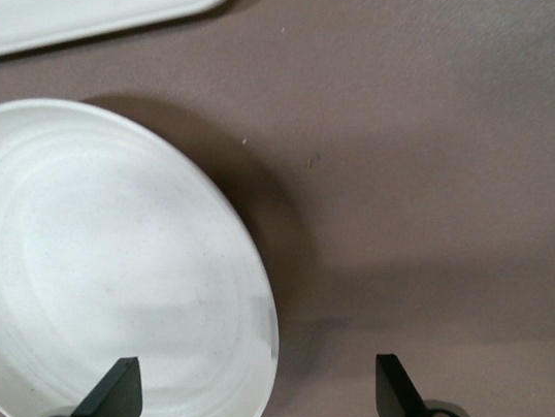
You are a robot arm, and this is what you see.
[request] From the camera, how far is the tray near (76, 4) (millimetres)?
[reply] 170mm
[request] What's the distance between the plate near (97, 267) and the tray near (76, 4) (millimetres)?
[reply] 126mm
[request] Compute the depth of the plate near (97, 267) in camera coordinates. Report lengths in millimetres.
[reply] 213mm
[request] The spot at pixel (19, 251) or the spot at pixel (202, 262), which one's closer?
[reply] the spot at pixel (202, 262)
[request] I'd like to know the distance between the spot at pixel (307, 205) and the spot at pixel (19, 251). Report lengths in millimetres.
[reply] 168mm
